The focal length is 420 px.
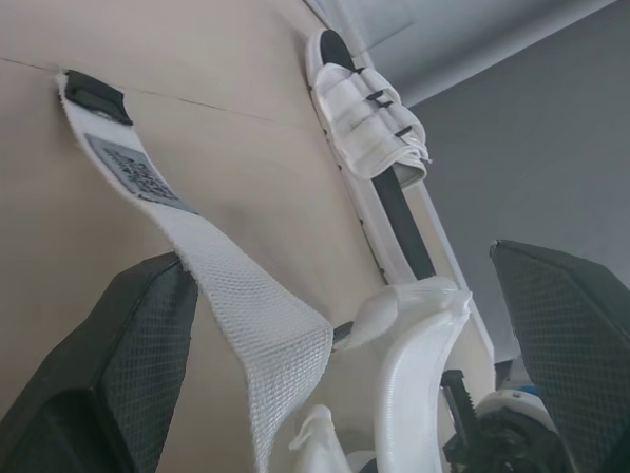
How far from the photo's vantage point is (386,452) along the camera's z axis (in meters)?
0.116

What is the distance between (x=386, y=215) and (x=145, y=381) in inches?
11.70

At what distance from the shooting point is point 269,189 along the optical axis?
256mm

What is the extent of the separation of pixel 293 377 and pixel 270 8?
0.401 meters

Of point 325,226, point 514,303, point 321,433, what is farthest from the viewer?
point 325,226

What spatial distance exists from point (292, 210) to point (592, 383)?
217 mm

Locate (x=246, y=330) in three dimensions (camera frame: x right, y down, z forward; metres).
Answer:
(-0.014, 0.019, 0.083)

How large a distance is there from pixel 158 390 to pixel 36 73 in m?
0.129

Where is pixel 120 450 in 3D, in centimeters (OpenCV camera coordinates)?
(-2.9, 3.2, 6.1)

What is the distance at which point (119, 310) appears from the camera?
0.217ft

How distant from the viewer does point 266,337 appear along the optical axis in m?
0.086

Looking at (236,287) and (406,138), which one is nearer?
(236,287)

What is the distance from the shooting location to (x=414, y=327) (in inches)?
5.03

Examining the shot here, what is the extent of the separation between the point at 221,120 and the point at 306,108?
0.144m

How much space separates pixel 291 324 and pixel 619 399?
63 mm

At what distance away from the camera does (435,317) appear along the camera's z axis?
0.131m

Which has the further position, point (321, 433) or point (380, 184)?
point (380, 184)

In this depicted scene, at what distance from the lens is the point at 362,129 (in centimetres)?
35.1

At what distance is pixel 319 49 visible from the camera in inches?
14.51

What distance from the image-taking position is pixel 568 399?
0.072 m

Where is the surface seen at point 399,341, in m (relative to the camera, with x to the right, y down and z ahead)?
(0.025, 0.031, 0.124)

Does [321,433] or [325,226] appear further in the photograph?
[325,226]

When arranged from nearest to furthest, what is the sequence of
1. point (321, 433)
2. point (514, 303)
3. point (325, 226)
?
point (514, 303) → point (321, 433) → point (325, 226)
